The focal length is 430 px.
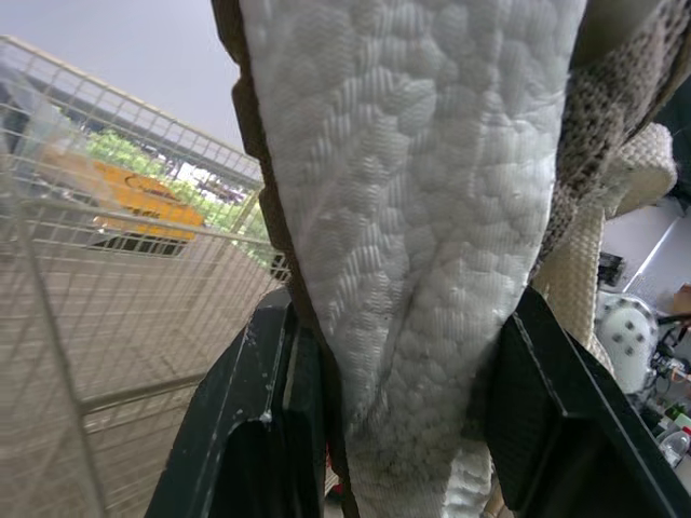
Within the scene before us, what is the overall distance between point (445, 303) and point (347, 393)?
0.86 inches

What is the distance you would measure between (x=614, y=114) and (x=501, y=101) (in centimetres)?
2.5

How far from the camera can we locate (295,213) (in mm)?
61

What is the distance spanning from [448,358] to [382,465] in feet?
0.087

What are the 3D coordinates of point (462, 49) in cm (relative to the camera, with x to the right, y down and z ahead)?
(1.4, -2.6, 5.4)

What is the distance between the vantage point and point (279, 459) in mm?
60

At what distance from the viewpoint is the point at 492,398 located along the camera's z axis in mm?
70

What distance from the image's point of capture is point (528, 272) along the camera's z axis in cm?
6.5

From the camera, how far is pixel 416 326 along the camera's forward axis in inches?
2.51

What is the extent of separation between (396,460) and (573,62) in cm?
7.0

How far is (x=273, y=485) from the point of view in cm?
6.1

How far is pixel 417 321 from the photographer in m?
0.064

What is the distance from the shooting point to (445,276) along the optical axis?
0.061 metres

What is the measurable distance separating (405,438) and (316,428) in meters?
0.018

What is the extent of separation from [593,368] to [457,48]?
4.9 cm

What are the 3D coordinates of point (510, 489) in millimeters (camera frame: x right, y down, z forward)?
(25, 36, 66)

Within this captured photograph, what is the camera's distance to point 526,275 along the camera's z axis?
6.5 cm

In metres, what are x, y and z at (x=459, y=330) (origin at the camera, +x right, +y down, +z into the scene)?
(0.016, 0.011, 0.063)
